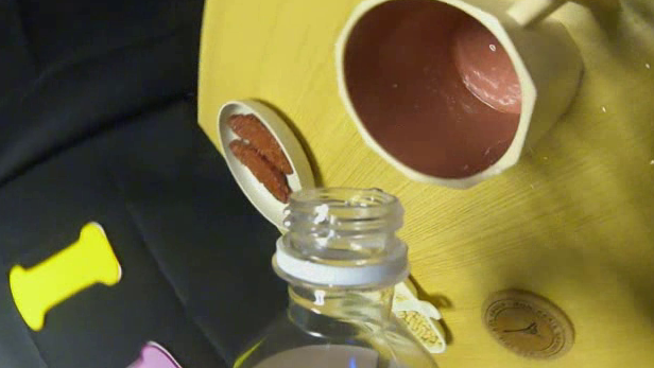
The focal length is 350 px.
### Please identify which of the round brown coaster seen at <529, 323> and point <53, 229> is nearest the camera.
the round brown coaster seen at <529, 323>

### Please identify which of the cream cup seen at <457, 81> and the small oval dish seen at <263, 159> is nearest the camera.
the cream cup

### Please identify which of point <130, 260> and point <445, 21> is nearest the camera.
point <445, 21>

